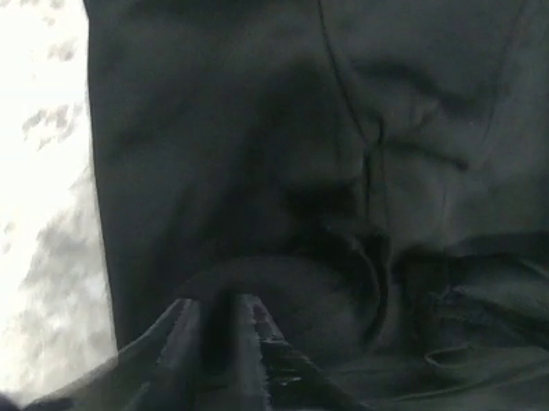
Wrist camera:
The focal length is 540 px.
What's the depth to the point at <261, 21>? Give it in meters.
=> 0.190 meters
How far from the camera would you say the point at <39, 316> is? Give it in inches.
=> 7.3 inches
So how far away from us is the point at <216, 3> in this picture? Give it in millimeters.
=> 183 millimeters
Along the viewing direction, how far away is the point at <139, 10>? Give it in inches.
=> 6.9 inches
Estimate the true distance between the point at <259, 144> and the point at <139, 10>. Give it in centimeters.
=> 6.0 centimeters
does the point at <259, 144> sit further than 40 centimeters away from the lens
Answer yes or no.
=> no
